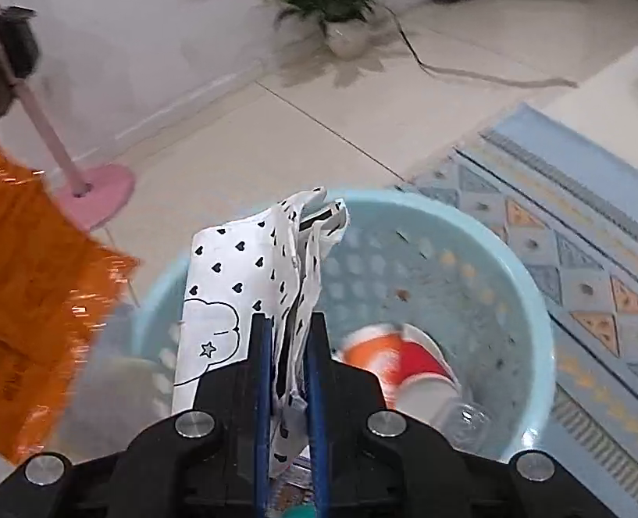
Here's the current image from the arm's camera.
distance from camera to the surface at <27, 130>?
4.8 ft
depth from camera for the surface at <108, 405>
0.7 ft
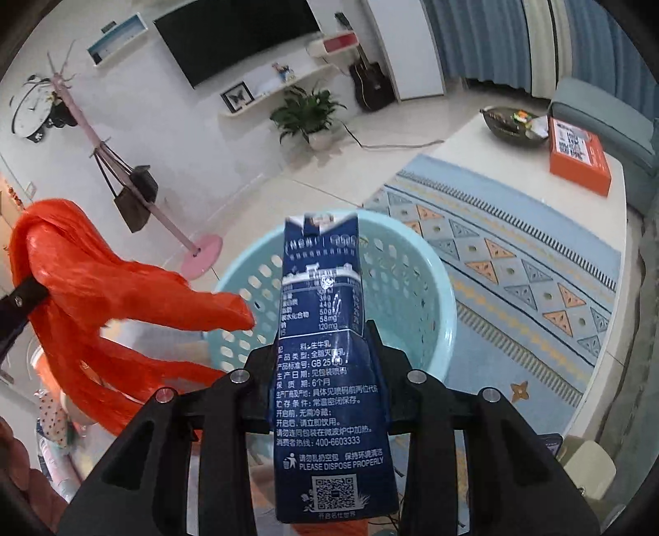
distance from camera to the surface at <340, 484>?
0.2 ft
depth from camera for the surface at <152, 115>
3.5 ft
